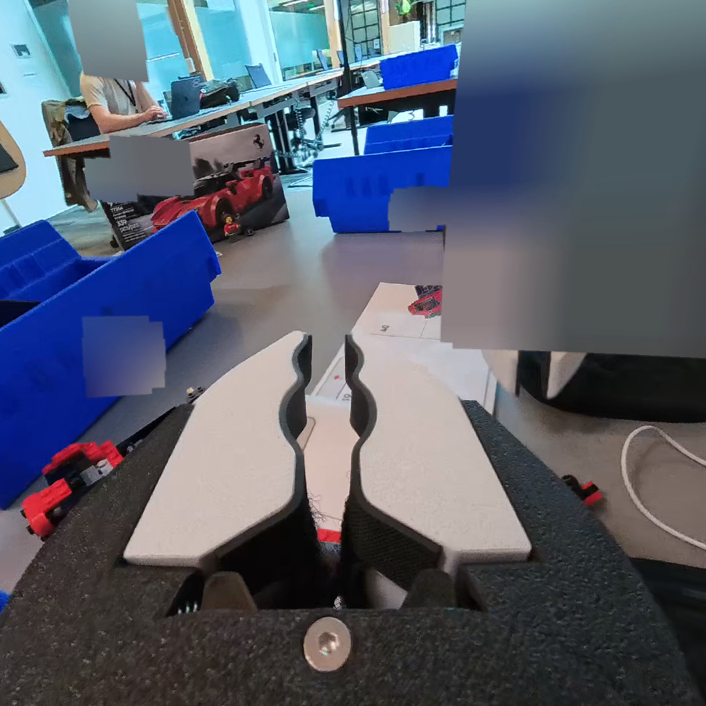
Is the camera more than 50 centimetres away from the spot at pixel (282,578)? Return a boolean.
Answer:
false
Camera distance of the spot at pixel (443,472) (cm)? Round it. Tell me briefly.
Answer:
8 centimetres, roughly.
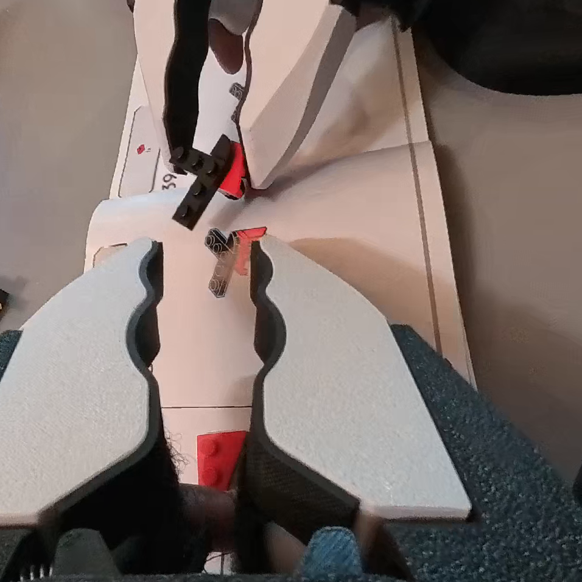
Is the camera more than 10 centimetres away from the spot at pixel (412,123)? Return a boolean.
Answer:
true
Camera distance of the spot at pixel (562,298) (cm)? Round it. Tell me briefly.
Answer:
15 centimetres, roughly.
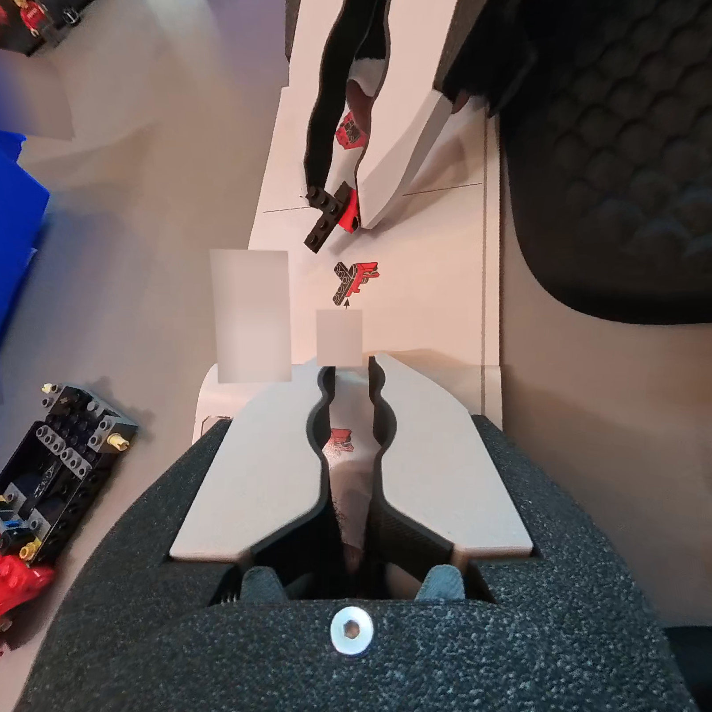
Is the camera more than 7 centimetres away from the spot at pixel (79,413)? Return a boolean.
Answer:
true
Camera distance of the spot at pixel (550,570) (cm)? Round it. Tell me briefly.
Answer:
6 centimetres, roughly.
